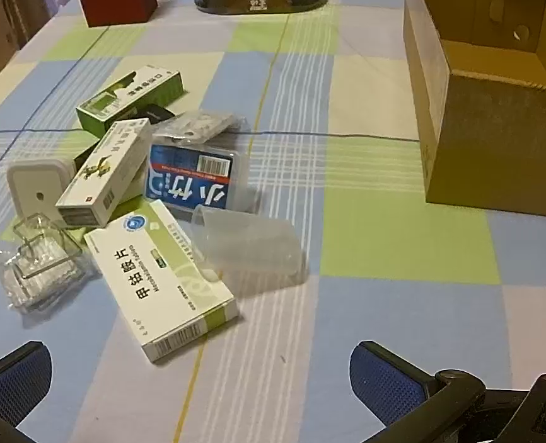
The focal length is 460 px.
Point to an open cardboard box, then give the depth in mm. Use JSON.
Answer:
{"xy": [526, 112], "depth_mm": 309}

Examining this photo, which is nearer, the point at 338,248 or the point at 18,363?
the point at 18,363

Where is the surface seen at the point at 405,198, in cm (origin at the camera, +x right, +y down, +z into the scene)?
(11.6, -2.0, 40.2)

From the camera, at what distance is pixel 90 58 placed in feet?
2.00

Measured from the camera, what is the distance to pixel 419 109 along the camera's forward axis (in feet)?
1.49

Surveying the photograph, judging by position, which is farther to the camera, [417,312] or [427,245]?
[427,245]

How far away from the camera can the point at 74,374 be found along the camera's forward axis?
29.5cm

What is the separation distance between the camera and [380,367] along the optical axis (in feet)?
0.39

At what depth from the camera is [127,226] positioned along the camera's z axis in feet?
1.16

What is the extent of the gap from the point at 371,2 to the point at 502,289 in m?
0.54

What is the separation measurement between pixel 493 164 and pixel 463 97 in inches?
2.71

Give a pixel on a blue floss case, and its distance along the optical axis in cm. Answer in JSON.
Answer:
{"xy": [195, 175], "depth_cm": 36.8}

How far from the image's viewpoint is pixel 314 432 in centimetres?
26.9

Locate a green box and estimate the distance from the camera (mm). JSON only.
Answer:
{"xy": [129, 99], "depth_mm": 475}

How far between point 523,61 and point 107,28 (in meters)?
0.63

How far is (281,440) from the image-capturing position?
10.45 inches

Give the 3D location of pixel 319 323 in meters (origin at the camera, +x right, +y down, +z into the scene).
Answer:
(0.033, 0.070, 0.322)

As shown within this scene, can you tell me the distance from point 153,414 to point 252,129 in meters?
0.30

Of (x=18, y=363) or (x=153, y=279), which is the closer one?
(x=18, y=363)

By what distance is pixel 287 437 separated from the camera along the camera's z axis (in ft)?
0.88

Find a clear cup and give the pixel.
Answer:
(249, 247)

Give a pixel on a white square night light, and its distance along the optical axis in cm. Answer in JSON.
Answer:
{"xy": [34, 187], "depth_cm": 36.8}
